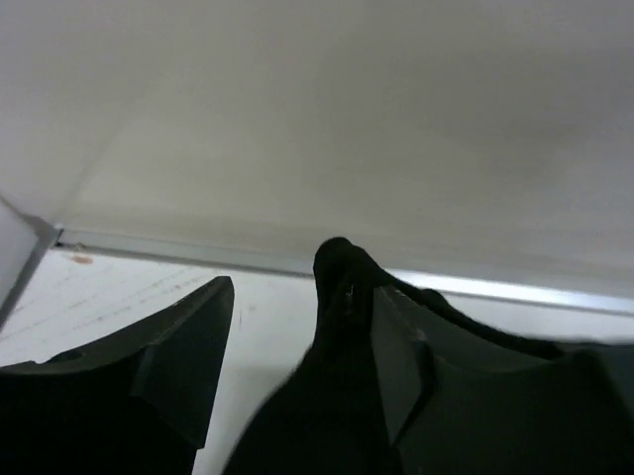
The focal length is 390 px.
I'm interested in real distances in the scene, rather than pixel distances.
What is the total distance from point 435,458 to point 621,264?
1.499 feet

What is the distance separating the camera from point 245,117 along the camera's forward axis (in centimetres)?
31.1

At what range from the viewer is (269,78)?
10.79 inches

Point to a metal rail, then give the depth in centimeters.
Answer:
(515, 289), 46.2 centimeters

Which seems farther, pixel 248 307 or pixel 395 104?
pixel 248 307

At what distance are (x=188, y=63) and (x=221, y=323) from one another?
21.7cm

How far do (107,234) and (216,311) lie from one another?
0.482 m

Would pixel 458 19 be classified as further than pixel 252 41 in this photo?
No

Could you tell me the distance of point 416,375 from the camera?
80 mm

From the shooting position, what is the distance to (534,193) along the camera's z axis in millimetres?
334

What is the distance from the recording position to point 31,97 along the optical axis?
1.084ft

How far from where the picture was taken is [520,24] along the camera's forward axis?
214 millimetres

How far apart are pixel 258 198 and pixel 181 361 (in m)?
0.325

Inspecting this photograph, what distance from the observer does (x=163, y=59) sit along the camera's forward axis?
0.274m

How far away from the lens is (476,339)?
0.084 metres

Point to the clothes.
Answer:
(342, 273)

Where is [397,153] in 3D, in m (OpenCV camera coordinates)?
(0.073, -0.074, 0.319)

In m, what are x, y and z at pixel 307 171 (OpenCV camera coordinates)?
(-0.002, -0.066, 0.357)

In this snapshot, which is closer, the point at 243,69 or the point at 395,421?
the point at 395,421
